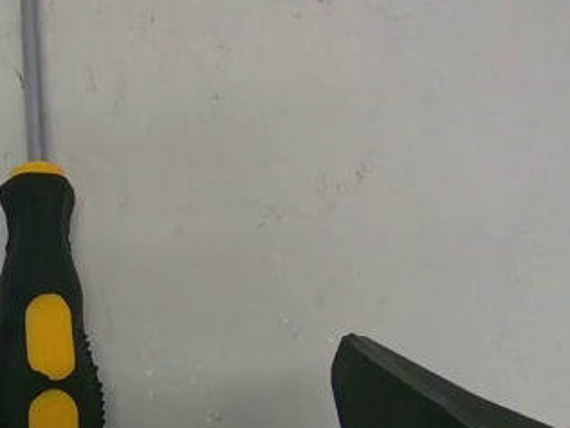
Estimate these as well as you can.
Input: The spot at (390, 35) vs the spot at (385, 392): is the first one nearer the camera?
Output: no
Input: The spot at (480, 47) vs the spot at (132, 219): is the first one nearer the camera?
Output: no
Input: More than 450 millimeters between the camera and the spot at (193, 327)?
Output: no
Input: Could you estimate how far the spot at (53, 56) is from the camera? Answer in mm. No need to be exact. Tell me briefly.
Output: 240 millimeters, roughly.
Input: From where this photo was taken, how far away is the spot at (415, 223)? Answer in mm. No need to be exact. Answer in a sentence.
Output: The spot at (415, 223) sits about 235 millimeters away.
